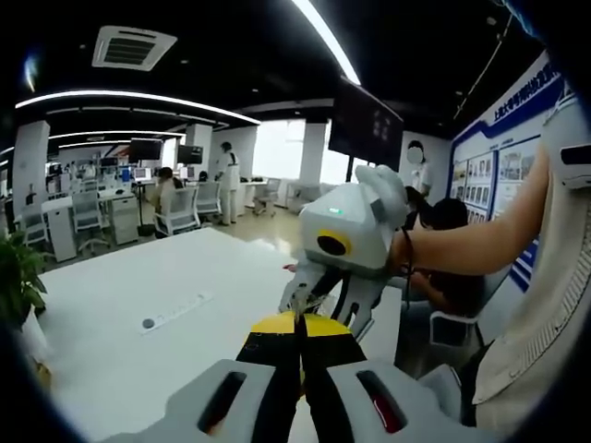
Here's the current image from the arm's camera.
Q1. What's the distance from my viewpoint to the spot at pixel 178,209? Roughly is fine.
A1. about 7 feet

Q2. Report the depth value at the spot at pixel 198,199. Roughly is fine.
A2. about 9 feet

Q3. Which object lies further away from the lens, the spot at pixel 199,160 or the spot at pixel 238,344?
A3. the spot at pixel 199,160

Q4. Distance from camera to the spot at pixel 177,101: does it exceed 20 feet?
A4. no

